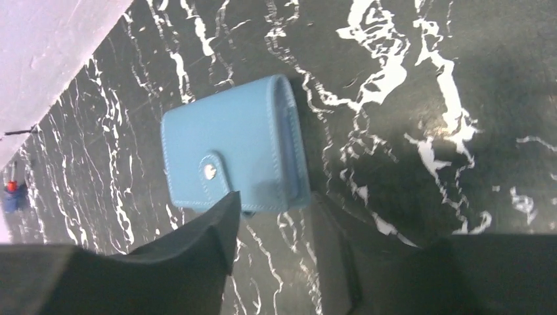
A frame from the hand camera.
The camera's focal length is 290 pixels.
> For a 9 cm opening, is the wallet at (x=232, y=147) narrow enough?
yes
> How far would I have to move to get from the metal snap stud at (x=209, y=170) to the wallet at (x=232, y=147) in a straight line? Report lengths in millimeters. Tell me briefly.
The distance from the metal snap stud at (x=209, y=170) to the wallet at (x=232, y=147) is 24 mm.
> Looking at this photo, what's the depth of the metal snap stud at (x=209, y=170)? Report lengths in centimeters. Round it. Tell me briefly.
The estimated depth of the metal snap stud at (x=209, y=170) from the camera is 18 cm.
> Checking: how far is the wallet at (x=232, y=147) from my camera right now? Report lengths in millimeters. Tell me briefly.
The z-distance from the camera to the wallet at (x=232, y=147) is 168 mm.
